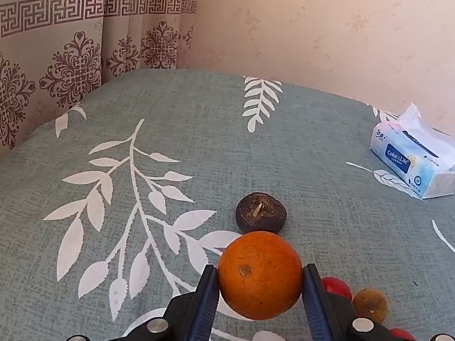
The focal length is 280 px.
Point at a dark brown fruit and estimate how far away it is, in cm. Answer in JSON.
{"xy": [261, 212], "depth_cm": 21.6}
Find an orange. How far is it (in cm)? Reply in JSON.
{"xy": [259, 274], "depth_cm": 10.6}
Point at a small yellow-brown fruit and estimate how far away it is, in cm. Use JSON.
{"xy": [371, 304], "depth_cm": 16.7}
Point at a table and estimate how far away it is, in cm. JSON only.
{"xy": [36, 264], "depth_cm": 14.2}
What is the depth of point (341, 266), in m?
0.214
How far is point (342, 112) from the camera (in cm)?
43.9
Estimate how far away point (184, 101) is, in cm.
37.9
